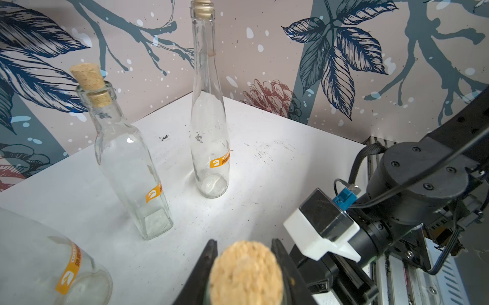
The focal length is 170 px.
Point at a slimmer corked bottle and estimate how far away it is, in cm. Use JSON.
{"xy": [123, 156], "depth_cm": 20.2}
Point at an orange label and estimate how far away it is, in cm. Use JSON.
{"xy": [219, 161], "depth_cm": 31.7}
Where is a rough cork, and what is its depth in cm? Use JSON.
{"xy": [247, 282], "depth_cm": 6.5}
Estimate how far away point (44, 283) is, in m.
0.16
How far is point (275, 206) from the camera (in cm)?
38.4
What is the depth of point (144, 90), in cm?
60.8
